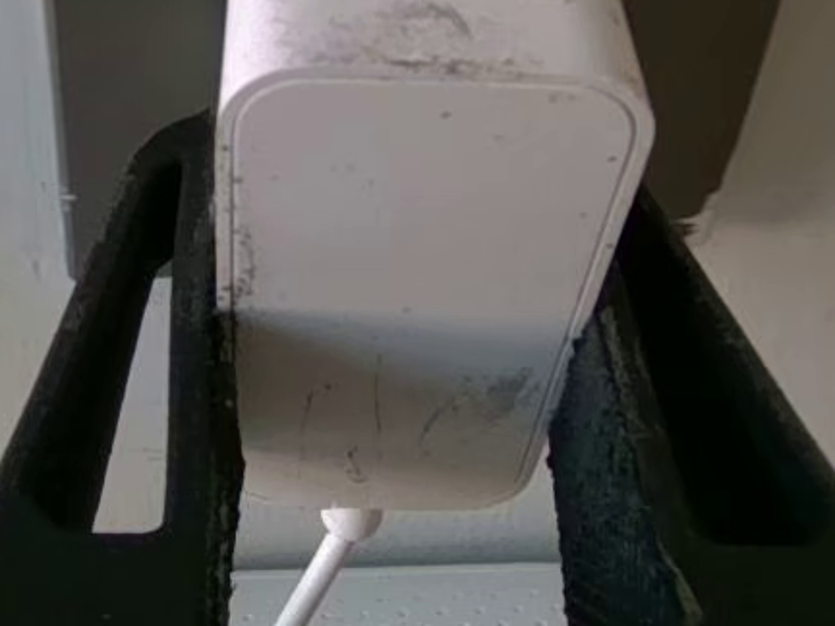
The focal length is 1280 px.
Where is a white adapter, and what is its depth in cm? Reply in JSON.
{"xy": [433, 116], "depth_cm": 9.0}
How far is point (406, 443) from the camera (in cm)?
11.5
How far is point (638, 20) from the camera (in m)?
0.15
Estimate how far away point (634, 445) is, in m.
0.09
